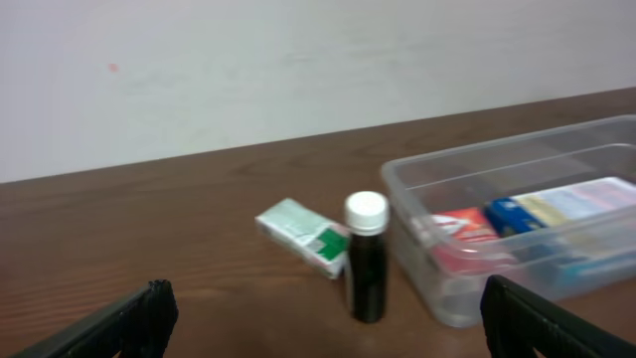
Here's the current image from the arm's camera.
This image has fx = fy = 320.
If you ran np.flipud on the photo, which side would the container at (451, 179) appear on, left or right?
right

For a person standing where the camera is and facing the same way, which hand, left or right, is farther from the container at (451, 179)?
left

